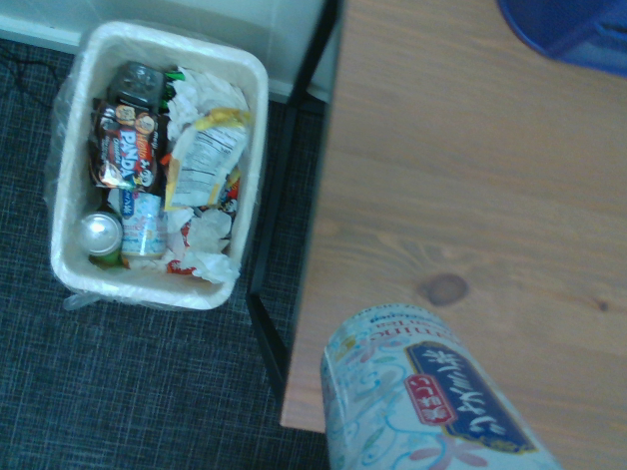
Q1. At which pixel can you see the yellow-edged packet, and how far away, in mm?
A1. (207,158), 756 mm

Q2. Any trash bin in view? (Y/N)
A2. Y

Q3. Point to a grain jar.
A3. The camera can't see the grain jar from here.

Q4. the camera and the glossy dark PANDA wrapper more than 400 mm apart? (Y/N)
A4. Y

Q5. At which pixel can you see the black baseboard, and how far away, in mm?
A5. I can't spot any black baseboard.

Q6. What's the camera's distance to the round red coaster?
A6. I can't tell, because I don't see any round red coaster.

